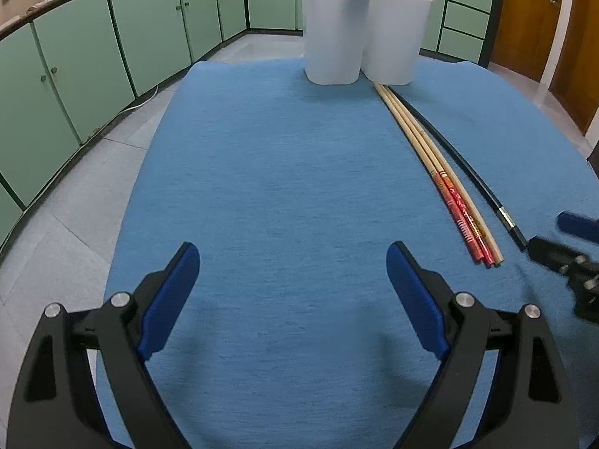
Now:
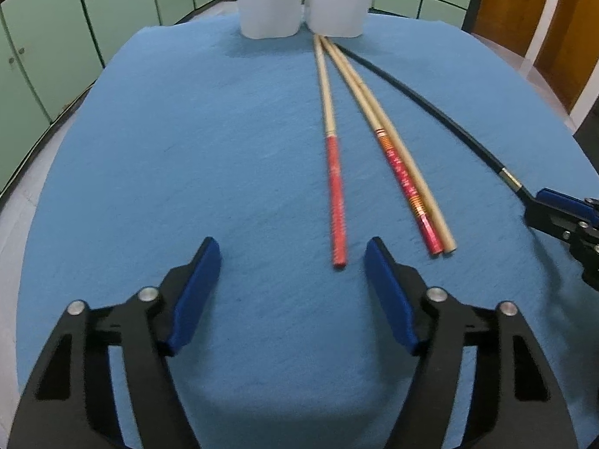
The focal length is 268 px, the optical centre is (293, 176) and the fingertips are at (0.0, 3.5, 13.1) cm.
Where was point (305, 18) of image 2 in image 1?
[362, 66]
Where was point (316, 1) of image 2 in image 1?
[374, 52]
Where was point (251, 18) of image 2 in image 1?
[318, 66]
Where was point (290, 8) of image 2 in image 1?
[354, 59]
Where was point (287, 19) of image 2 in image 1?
[351, 68]
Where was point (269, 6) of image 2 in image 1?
[336, 56]
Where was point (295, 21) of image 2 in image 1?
[357, 70]
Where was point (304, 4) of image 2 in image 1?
[364, 54]
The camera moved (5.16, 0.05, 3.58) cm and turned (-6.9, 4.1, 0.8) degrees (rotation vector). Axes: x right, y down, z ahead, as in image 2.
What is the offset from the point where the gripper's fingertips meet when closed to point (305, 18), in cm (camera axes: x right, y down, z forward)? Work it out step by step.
Same point in image 1: (362, 66)
Lens distortion: too large to triangulate
Estimated depth ≈ 27.6 cm
Right of the camera ≈ 1.4 cm
Down from the camera ≈ -18.7 cm
Offset = (right, down, depth) - fingertips = (1.4, -18.7, 27.6) - (0.0, 3.5, 13.1) = (1.4, -22.2, 14.5) cm
Between the fingers? no
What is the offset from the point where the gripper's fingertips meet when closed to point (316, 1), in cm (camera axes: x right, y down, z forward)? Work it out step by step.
Same point in image 1: (374, 52)
Lens distortion: too large to triangulate
Estimated depth ≈ 23.8 cm
Right of the camera ≈ 2.4 cm
Down from the camera ≈ -18.4 cm
Offset = (right, down, depth) - fingertips = (2.4, -18.4, 23.8) - (0.0, 3.5, 13.1) = (2.4, -21.9, 10.7) cm
Between the fingers? no
